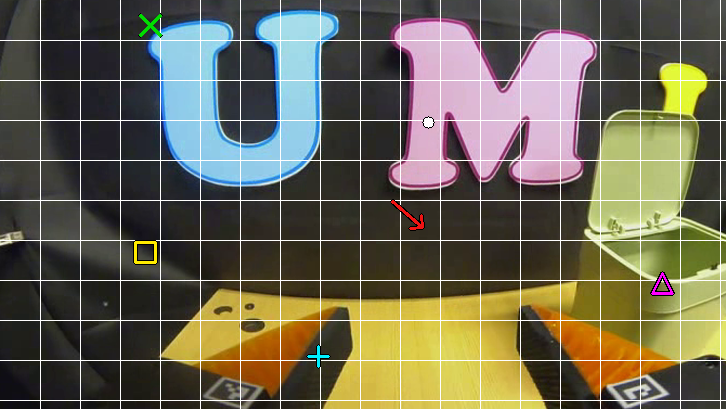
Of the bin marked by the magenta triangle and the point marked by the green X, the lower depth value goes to the bin marked by the magenta triangle.
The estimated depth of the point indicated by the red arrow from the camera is 62 centimetres.
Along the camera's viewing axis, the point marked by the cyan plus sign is 11 centimetres out.
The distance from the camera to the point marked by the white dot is 53 centimetres.
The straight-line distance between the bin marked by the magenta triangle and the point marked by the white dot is 43 centimetres.
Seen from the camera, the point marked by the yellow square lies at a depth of 69 centimetres.
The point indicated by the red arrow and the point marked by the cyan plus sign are 52 centimetres apart.
